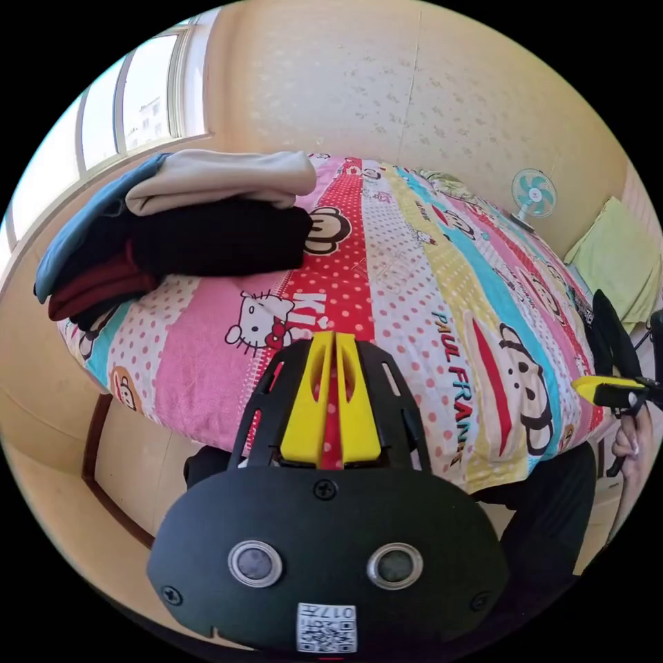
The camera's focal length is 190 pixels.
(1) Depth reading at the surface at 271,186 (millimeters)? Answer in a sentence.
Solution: The photo places the surface at 271,186 at a depth of 199 mm.
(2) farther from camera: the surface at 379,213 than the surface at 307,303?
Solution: yes
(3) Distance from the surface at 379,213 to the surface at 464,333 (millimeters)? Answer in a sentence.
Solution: The Euclidean distance from the surface at 464,333 to the surface at 379,213 measures 366 mm.
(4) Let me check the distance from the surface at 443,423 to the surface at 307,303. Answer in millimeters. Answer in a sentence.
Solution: distance from the surface at 443,423 to the surface at 307,303 is roughly 191 mm
